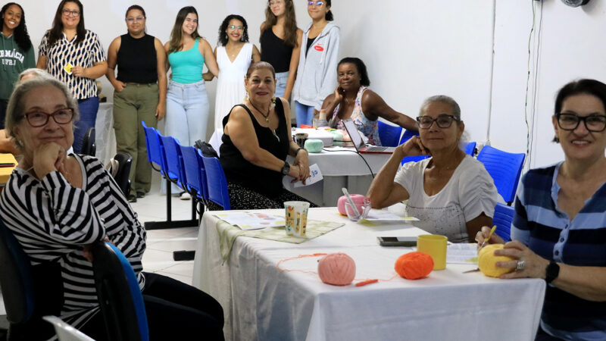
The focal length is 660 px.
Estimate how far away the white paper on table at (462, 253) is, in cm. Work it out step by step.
Endpoints: (446, 253), (477, 253)
Physical size ≈ 9.2 cm
Size in pixels = 477 − 446 = 31 px
Depth = focal length × physical size / size in pixels = 660 × 9.2 / 31 = 195.9 cm
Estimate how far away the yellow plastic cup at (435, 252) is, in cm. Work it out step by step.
Endpoints: (432, 234), (433, 270)
Physical size ≈ 9.9 cm
Size in pixels = √((433 − 432)² + (270 − 234)²) = 36 px
Depth = focal length × physical size / size in pixels = 660 × 9.9 / 36 = 181.5 cm
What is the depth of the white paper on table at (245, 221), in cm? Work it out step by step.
Endpoints: (216, 216), (285, 217)
Physical size ≈ 24.8 cm
Size in pixels = √((285 − 216)² + (217 − 216)²) = 69 px
Depth = focal length × physical size / size in pixels = 660 × 24.8 / 69 = 237.2 cm
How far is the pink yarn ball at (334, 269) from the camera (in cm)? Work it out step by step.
Endpoints: (317, 269), (356, 269)
Physical size ≈ 9.8 cm
Size in pixels = 356 − 317 = 39 px
Depth = focal length × physical size / size in pixels = 660 × 9.8 / 39 = 165.8 cm
